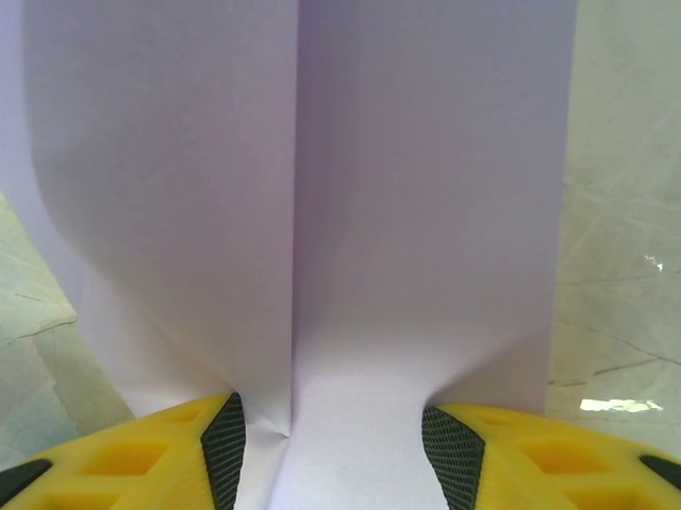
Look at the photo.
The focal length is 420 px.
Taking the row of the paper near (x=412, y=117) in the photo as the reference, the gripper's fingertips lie below it.
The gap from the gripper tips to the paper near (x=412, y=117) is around 7 cm.
